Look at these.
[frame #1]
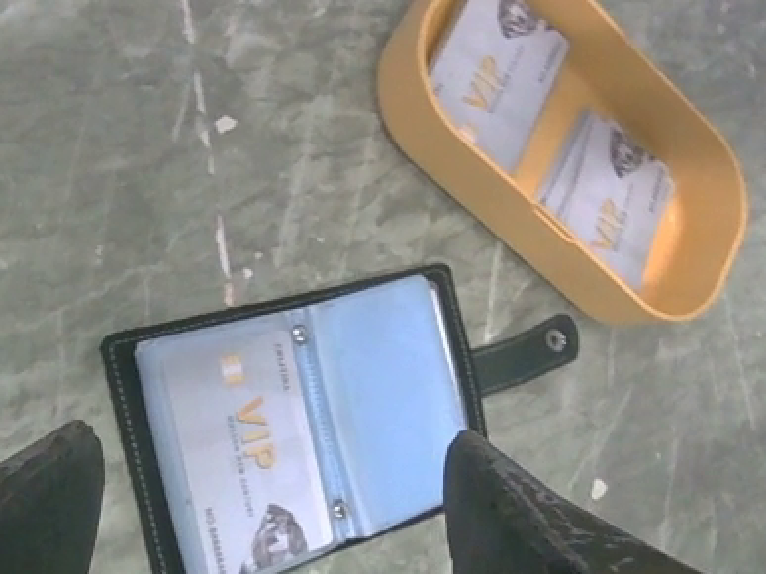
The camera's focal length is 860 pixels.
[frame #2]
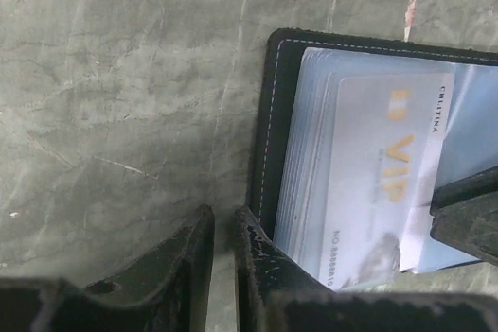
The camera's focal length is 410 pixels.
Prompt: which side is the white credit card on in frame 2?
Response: right

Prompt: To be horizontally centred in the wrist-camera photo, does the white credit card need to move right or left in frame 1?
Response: right

